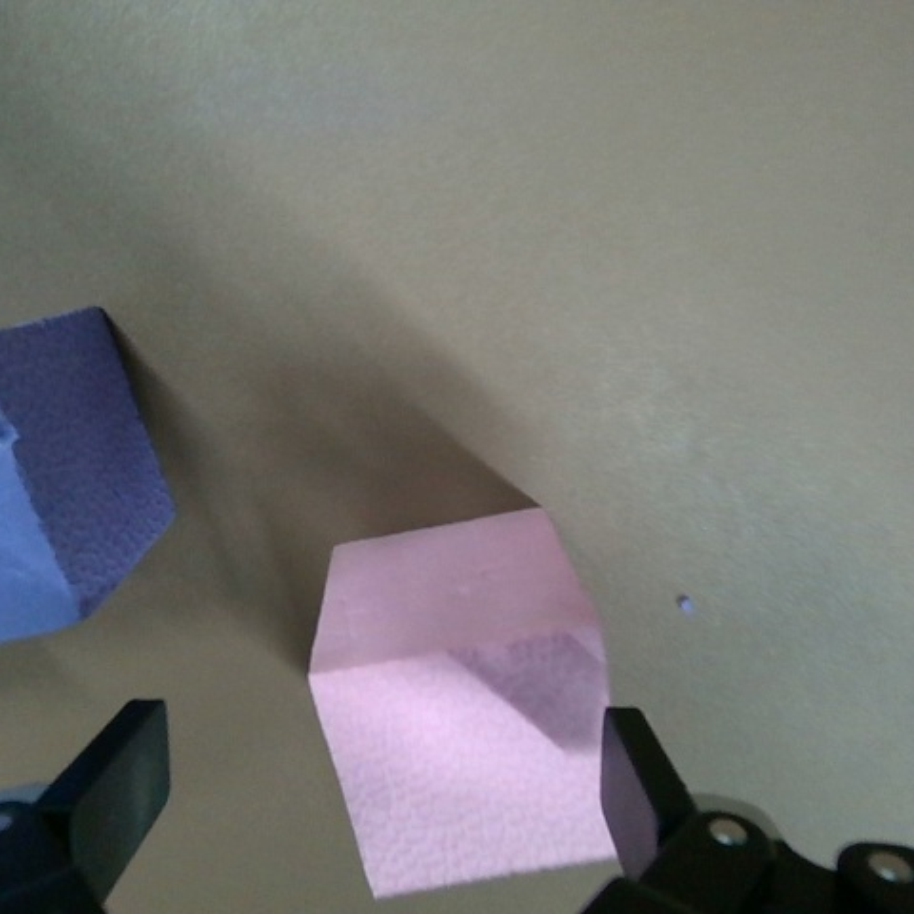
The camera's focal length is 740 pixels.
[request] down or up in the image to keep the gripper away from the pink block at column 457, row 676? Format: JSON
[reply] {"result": "down"}
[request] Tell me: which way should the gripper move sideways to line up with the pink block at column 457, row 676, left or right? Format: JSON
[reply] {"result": "right"}
